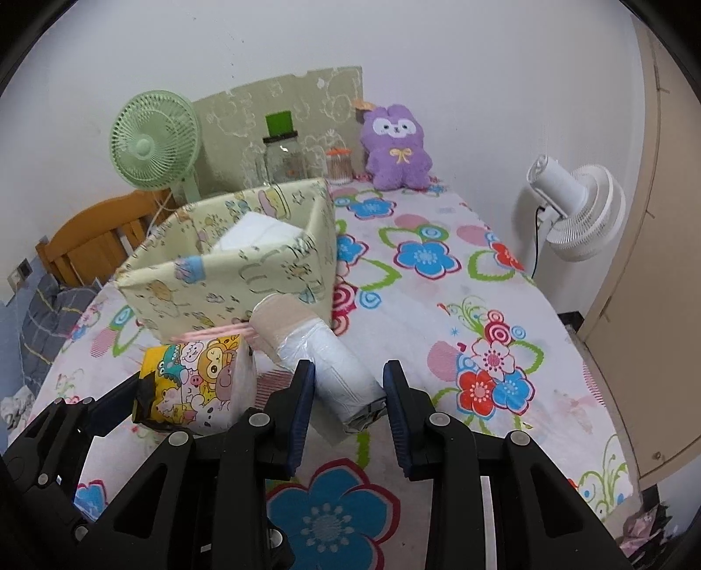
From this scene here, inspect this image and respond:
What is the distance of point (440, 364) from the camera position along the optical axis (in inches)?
8.00

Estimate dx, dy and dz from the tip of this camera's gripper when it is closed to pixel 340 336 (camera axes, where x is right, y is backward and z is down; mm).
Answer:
(-8, -107, -5)

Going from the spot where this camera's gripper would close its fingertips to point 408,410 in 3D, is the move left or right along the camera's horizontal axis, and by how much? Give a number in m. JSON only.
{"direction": "right", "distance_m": 0.019}

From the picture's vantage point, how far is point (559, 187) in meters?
0.447

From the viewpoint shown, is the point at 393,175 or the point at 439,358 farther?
the point at 393,175

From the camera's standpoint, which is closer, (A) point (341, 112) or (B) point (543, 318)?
(B) point (543, 318)

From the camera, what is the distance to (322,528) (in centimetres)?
11.9

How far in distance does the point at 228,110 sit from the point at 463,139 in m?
0.591

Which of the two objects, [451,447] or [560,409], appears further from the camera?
[560,409]

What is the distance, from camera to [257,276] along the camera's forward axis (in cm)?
18.1

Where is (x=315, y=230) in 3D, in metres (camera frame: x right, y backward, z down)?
(-0.024, -0.186, -0.049)

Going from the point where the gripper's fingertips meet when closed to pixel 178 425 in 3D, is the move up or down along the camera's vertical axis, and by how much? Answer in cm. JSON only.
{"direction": "down", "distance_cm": 2.4}

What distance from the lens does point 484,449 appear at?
0.218 feet

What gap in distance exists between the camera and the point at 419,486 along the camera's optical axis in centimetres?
13.5

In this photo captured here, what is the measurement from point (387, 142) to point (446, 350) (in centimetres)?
44.1

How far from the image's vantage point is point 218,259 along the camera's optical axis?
171mm

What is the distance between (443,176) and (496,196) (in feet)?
0.593

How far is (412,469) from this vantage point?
64 millimetres

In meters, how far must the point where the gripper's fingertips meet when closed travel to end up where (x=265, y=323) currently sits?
0.053

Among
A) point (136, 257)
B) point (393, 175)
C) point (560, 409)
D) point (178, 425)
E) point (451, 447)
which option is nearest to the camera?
point (451, 447)

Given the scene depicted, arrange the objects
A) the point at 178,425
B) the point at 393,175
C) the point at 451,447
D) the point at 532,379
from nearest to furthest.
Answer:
the point at 451,447 → the point at 178,425 → the point at 532,379 → the point at 393,175

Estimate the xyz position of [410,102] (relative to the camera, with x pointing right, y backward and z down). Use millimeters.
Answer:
(147, -500, -468)

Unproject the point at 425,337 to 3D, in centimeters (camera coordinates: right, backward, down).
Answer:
(6.6, -22.5, 3.2)

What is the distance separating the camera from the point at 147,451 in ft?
0.503

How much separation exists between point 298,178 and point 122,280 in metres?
0.415

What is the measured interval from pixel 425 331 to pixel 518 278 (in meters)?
0.148

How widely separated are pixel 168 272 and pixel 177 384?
10.0 centimetres
